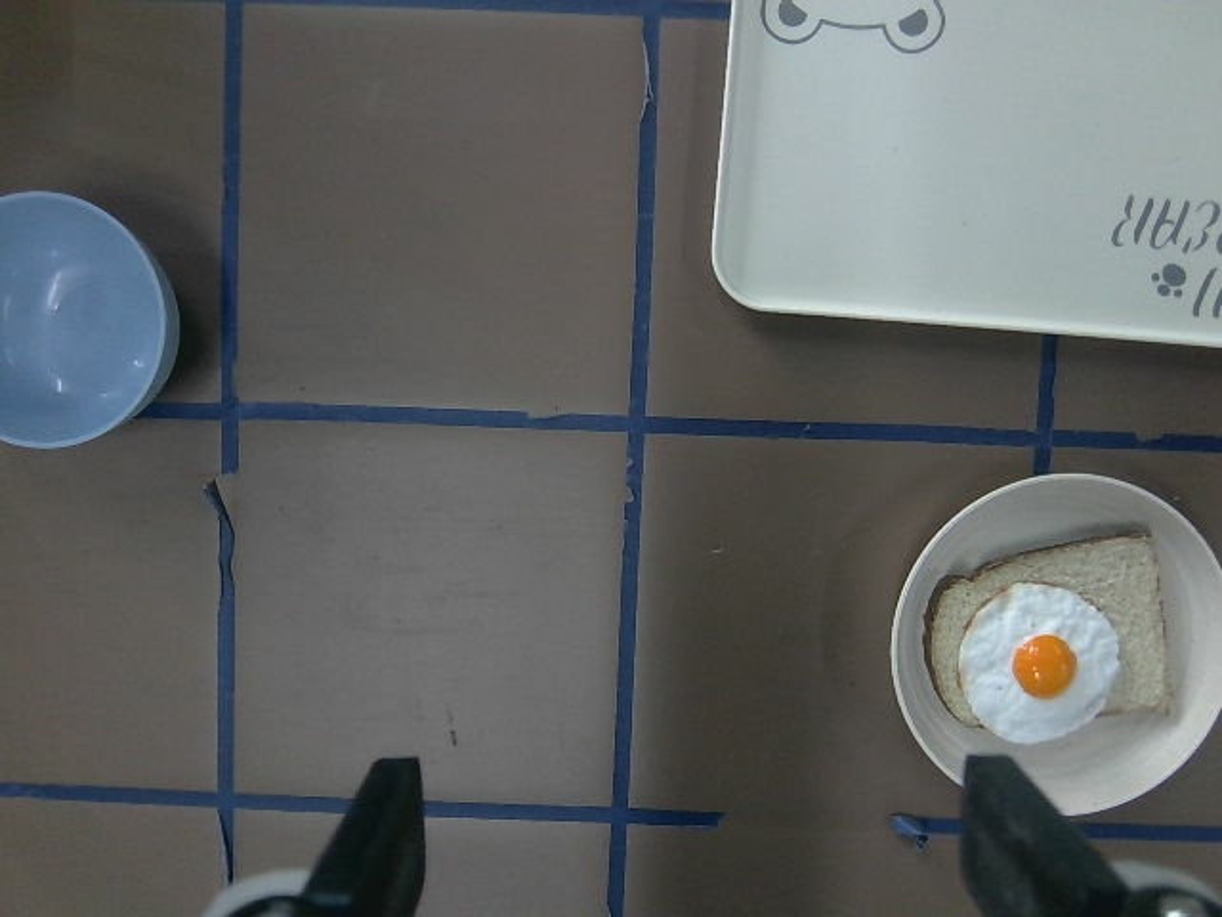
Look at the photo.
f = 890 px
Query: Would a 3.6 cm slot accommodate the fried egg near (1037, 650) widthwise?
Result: no
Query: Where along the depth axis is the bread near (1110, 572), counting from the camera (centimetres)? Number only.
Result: 50.7
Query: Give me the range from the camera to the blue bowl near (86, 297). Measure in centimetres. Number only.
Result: 50.8
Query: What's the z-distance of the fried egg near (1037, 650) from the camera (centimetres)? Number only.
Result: 49.7
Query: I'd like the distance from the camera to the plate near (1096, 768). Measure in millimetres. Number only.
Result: 520
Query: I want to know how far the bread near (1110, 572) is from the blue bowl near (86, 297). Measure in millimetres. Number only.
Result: 608
